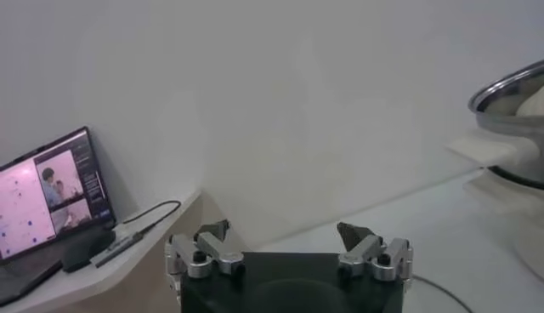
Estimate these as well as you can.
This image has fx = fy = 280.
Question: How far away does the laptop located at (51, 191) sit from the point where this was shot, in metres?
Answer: 0.697 metres.

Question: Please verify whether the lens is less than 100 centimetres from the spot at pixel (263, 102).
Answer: Yes.

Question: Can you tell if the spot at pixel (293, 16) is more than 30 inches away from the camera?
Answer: No.

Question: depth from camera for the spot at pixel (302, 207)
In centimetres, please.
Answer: 68.2 centimetres.

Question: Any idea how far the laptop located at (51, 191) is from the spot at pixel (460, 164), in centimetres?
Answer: 98.1 centimetres.

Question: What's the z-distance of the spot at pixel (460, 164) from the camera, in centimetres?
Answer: 61.8 centimetres.

